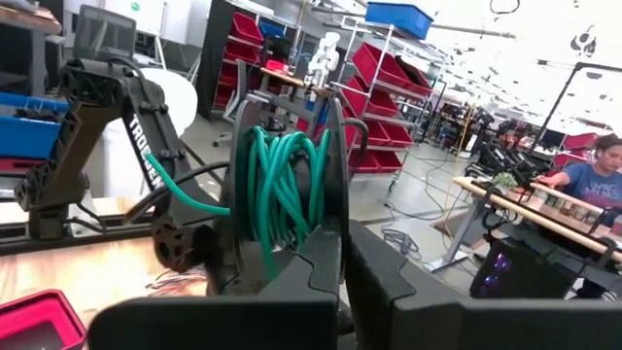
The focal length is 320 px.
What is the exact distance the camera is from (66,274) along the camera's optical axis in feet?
1.750

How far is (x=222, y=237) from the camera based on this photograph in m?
0.300

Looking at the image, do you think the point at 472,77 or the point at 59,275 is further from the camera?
the point at 472,77

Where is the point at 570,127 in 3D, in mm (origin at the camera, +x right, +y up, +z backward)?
(3808, 721, -4588)

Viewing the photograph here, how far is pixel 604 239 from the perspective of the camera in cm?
173.0

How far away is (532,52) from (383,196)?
10.685 feet

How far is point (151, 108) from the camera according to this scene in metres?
0.363

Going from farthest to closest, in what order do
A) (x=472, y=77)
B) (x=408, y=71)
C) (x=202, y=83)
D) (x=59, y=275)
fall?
(x=472, y=77)
(x=202, y=83)
(x=408, y=71)
(x=59, y=275)

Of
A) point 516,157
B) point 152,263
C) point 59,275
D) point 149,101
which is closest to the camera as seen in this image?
point 149,101

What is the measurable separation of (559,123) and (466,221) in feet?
11.408

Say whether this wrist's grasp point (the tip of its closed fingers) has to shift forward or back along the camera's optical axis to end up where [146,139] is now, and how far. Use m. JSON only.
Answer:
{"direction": "forward", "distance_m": 0.232}

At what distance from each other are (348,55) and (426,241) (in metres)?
2.075

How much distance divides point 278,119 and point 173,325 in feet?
13.428

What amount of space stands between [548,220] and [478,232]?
1.000 meters

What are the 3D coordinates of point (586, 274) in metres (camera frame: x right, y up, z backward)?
(1.699, -0.606, -1.932)

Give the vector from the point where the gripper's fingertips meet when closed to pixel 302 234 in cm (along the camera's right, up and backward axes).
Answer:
(-1.4, -0.2, -0.3)

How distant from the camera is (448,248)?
8.938 ft

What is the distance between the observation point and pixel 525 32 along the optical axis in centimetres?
441.9

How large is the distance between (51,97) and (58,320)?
2.612 metres

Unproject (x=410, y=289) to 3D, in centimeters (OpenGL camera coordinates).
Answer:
(1.9, -2.2, -6.1)

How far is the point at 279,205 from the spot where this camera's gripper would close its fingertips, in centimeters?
2.5

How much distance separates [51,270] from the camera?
0.533 meters

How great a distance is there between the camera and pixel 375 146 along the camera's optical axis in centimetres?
335.3

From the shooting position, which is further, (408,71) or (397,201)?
(397,201)

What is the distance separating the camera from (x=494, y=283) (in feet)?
7.220

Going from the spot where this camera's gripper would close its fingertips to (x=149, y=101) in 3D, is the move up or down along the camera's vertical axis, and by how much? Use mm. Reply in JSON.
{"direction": "up", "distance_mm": 107}
